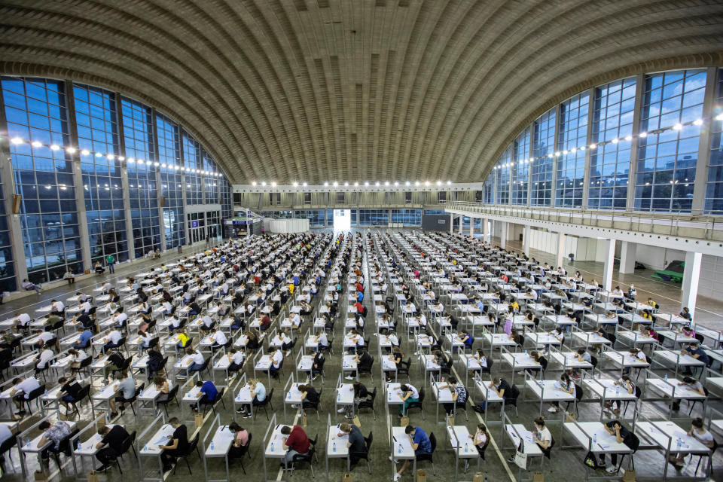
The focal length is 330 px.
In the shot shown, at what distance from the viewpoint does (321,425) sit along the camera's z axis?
7992 millimetres

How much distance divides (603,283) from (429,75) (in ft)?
88.4

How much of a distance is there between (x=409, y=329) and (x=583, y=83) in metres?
29.5

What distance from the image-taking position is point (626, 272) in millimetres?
24984

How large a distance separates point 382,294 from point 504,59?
28354mm

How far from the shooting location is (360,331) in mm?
12320

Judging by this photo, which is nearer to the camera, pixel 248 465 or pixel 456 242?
pixel 248 465

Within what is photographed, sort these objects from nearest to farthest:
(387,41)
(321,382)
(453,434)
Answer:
(453,434) → (321,382) → (387,41)

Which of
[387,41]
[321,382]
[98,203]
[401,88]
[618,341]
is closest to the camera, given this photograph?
[321,382]

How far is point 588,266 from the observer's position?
91.2ft

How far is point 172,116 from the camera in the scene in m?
35.2

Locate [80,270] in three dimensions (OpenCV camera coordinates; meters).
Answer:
(-19.63, 2.08, 23.23)

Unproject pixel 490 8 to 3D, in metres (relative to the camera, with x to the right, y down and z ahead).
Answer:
(9.73, -17.51, 25.02)

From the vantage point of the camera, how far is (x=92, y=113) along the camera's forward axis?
24.6 m

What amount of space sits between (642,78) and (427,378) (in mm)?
26932

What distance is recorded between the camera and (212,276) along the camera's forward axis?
2078cm

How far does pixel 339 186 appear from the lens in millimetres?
53375

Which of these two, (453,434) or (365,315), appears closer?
(453,434)

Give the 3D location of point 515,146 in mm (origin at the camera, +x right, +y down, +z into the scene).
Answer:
(19717, -12100, 42500)

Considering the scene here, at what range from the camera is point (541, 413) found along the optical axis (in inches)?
314

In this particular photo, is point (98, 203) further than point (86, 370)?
Yes

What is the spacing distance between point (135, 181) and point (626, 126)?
1573 inches

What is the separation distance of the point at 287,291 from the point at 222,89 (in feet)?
96.3
